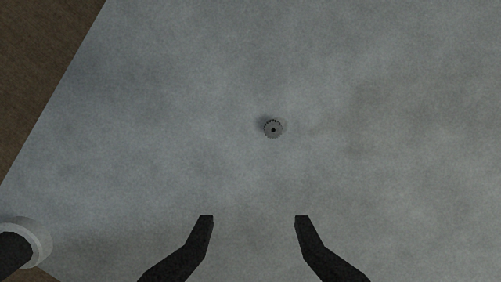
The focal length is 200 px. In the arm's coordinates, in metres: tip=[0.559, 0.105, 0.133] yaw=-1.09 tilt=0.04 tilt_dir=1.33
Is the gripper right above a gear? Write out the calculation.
Gear: pixel (272, 132)
Where the gripper would land: (257, 148)
Error right in the picture ≈ 0.021 m
Error up in the picture ≈ 0.026 m
Picture right, in the arm's axes = (cos(yaw), sin(yaw)) = (cos(-1.09), sin(-1.09)) = (0.462, -0.887)
Picture up, in the arm's axes = (-sin(yaw), cos(yaw)) = (0.887, 0.462)
Move = error right × picture right + error up × picture up = 0.021 × (0.462, -0.887) + 0.026 × (0.887, 0.462) = (0.033, -0.007) m
Target = tip + move = (0.559, 0.105) + (0.033, -0.007) = (0.592, 0.098) m
Length of the move = √(0.033² + (-0.007)²) = 0.034 m
Lined up (within 0.02 m)? 0.034 ≥ 0.02, so no
